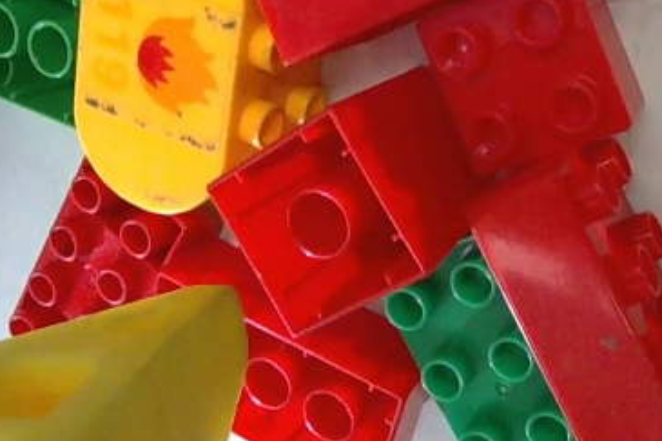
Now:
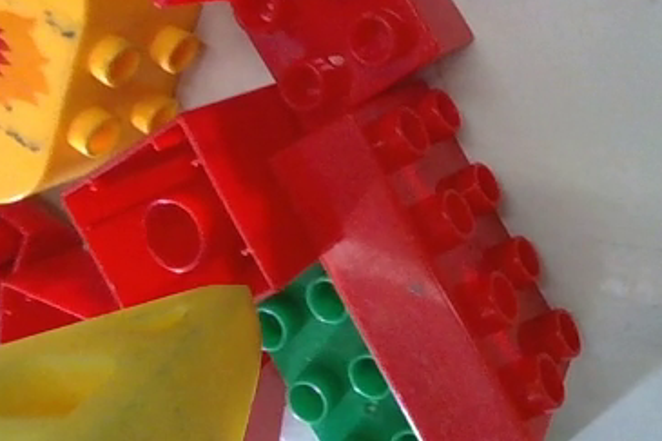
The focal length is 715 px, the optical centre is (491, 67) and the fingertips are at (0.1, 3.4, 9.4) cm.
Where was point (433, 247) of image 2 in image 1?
[625, 297]
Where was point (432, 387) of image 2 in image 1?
[616, 431]
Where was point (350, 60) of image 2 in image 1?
[544, 118]
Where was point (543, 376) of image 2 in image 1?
out of view
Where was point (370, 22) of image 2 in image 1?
[575, 92]
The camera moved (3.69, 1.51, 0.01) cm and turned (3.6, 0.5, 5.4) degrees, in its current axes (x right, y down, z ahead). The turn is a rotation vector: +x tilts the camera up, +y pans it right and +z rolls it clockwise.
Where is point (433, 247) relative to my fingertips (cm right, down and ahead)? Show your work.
Same point in image 1: (625, 297)
Lens distortion: small
Without the rotation = (625, 297) rotated by (-3.6, -0.5, -5.4) degrees = (645, 333)
Disparity in x = 645 − 433 = 212 px
Pixels from centre = 645 − 491 = 154 px
Depth = (focal length × move right − pixels from centre × move ahead) / disparity = (715 × 3.69 − 154 × 0.01) / 212 = (2638.35 − 1.54) / 212 = 2636.81 / 212 = 12.4 cm
Right of the camera = (x − centre x) × depth / focal length = (433 − 491) × 12.4 / 715 = -1.0 cm
Down from the camera = (y − centre y) × depth / focal length = (247 − 67) × 12.4 / 715 = 3.1 cm
Offset = (right, down, depth) − fingertips = (-1.0, 3.1, 12.4) − (0.1, 3.4, 9.4) = (-1.1, -0.3, 3.0) cm
Would the fingertips close on that exact spot? no
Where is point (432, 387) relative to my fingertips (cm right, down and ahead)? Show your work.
Same point in image 1: (616, 431)
Lens distortion: small
Without the rotation = (616, 431) rotated by (-3.6, -0.5, -5.4) degrees = (651, 475)
Disparity in x = 651 − 432 = 219 px
Pixels from centre = 651 − 491 = 160 px
Depth = (focal length × move right − pixels from centre × move ahead) / disparity = (715 × 3.69 − 160 × 0.01) / 219 = (2638.35 − 1.6) / 219 = 2636.75 / 219 = 12.0 cm
Right of the camera = (x − centre x) × depth / focal length = (432 − 491) × 12.0 / 715 = -1.0 cm
Down from the camera = (y − centre y) × depth / focal length = (387 − 67) × 12.0 / 715 = 5.4 cm
Offset = (right, down, depth) − fingertips = (-1.0, 5.4, 12.0) − (0.1, 3.4, 9.4) = (-1.1, 2.0, 2.6) cm
Would the fingertips close on that exact spot? no
